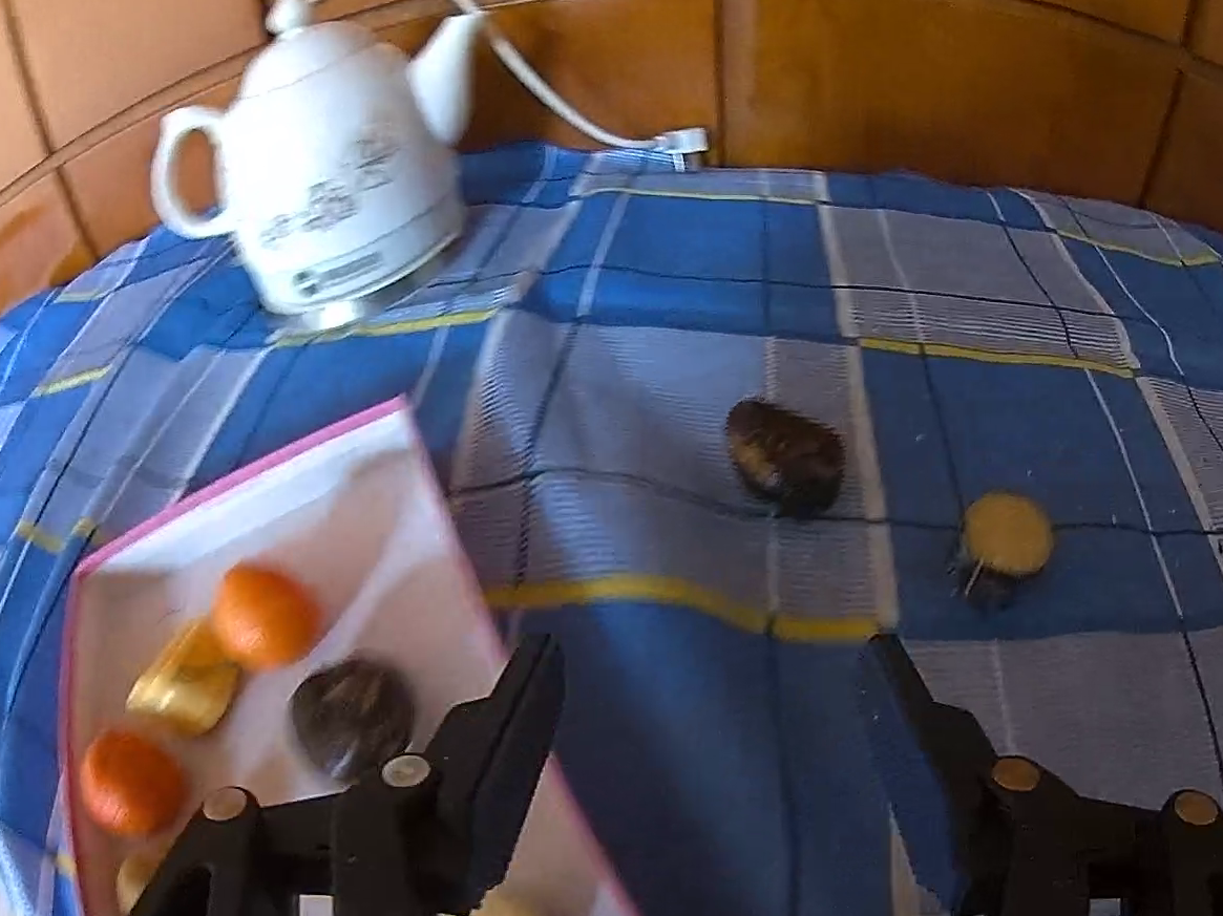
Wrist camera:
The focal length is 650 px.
Input: How wide is the dark brown fruit at x=792, y=461 from the gripper's point of view?
Output: 0.044 m.
Input: Depth-wise, the blue checked cloth or the dark brown fruit at x=792, y=461: which comes first?
Output: The blue checked cloth.
